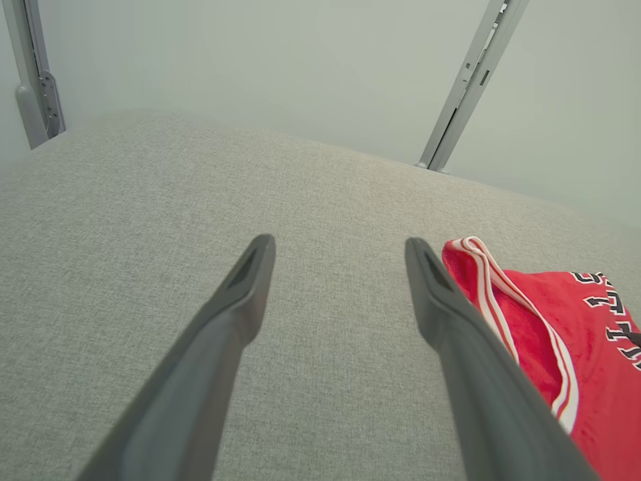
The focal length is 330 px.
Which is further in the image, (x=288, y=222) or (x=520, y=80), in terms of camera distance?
(x=520, y=80)

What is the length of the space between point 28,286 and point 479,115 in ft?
2.964

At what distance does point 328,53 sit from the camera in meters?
0.727

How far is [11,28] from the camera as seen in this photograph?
62.0cm

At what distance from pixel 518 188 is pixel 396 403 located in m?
0.895

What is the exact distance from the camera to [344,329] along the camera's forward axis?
246 millimetres

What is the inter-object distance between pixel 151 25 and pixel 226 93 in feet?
0.690

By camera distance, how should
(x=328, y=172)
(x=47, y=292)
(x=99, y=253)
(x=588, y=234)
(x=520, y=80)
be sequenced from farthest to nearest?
(x=520, y=80), (x=588, y=234), (x=328, y=172), (x=99, y=253), (x=47, y=292)

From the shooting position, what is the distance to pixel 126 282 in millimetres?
236

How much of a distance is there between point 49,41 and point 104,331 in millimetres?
905

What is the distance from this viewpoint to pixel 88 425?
0.578ft

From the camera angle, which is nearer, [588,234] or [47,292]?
[47,292]

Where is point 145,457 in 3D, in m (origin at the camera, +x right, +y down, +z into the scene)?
(-0.028, 0.034, 0.052)

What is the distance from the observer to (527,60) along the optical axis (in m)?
0.707

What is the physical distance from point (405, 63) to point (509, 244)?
0.548 m

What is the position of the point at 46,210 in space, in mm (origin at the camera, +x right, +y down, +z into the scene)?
(-233, -26, 274)

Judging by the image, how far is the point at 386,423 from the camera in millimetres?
209

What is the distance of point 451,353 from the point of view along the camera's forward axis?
7.3 cm

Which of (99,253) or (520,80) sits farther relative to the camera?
(520,80)

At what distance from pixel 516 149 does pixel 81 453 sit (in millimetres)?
998

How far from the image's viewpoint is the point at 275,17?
0.689 meters

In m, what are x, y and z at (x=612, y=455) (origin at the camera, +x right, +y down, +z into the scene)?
(0.192, 0.142, 0.200)

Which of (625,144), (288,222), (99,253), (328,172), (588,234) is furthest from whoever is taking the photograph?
(625,144)
